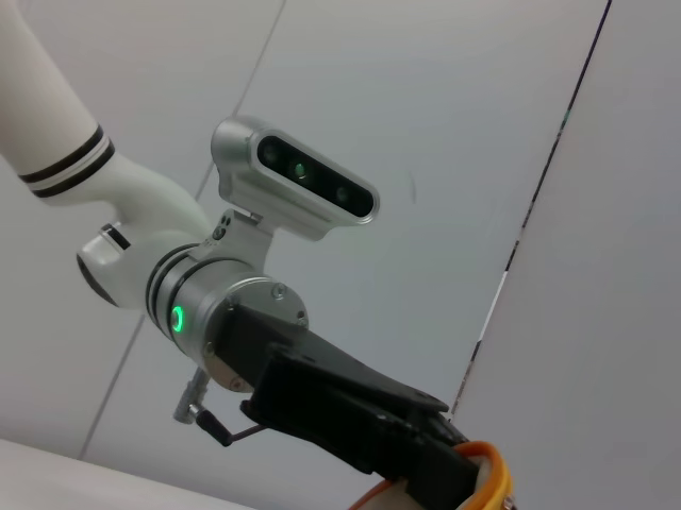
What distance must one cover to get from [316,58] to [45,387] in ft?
1.605

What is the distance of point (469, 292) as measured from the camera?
34.90 inches

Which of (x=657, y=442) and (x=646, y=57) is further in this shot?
(x=646, y=57)

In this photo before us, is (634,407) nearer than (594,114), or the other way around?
(634,407)

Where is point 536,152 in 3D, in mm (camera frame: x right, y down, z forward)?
(265, -146, 906)

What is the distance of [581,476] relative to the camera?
72.4 centimetres

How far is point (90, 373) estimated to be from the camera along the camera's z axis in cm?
72.5

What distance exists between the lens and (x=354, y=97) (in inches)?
31.92

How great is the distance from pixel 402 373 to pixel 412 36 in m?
0.440

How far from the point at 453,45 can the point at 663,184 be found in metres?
0.315

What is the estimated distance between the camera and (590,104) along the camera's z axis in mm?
896

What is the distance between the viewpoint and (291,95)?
781 millimetres

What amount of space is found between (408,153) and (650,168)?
298 mm

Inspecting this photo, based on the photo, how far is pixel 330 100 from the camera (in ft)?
2.623

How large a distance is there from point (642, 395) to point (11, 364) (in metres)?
0.681

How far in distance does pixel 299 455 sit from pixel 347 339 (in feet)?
0.513

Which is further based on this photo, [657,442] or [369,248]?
[369,248]

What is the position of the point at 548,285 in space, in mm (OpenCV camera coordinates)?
(264, 38, 852)

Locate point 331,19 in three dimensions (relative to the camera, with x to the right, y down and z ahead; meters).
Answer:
(-0.020, -0.291, 0.795)

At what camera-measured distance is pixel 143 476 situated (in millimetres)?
749

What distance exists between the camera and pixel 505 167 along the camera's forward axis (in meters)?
0.892
